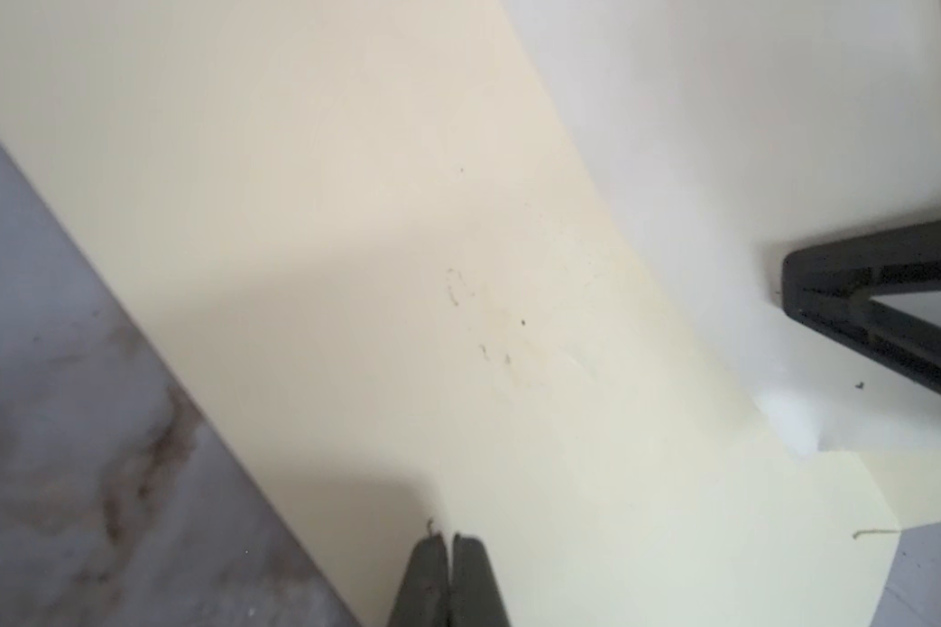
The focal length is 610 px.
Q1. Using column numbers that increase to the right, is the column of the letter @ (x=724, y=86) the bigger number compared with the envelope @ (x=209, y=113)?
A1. yes

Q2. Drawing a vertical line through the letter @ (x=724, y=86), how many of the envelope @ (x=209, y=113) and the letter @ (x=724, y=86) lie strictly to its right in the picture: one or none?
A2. none

